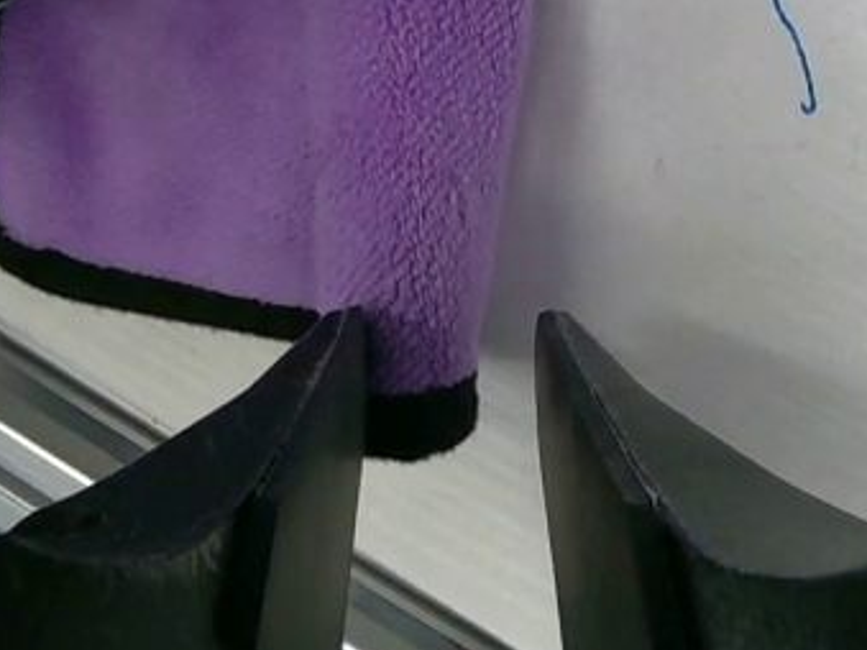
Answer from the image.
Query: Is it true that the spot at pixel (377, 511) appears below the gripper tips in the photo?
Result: yes
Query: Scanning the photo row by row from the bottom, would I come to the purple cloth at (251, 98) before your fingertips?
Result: no
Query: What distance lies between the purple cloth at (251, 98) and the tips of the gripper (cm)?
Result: around 6.1 cm
